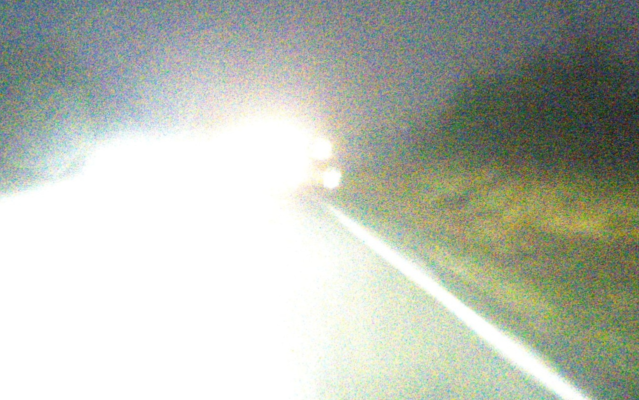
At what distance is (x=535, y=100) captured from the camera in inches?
929

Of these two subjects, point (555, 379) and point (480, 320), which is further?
point (480, 320)

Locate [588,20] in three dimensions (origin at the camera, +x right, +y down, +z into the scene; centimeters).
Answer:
(757, -483, 2281)

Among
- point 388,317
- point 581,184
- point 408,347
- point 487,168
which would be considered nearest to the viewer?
point 408,347

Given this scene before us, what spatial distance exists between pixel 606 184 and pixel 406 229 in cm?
456

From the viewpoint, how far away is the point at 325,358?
654cm

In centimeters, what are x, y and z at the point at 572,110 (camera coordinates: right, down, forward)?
(651, -219, 2092)

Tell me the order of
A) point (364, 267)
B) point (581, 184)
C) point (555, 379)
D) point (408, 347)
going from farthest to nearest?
point (581, 184)
point (364, 267)
point (408, 347)
point (555, 379)

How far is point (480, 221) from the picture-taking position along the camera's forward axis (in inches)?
852

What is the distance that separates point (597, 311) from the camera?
9.34m

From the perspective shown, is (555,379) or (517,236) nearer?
(555,379)

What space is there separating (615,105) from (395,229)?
5697mm

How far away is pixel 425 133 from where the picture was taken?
123ft

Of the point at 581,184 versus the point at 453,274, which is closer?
the point at 453,274

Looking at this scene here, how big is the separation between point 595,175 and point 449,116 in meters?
14.9

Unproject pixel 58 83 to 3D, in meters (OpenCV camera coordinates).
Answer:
(-13.38, -5.69, 40.80)

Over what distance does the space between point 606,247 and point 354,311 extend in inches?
274

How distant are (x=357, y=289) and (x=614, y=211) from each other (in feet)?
25.8

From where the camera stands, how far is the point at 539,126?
78.2 ft

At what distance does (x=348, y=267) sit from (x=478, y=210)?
11.9 meters

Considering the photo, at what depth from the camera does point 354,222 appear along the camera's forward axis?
2049cm

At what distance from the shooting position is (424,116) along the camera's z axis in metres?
37.9

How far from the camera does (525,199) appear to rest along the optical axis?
21.4 m
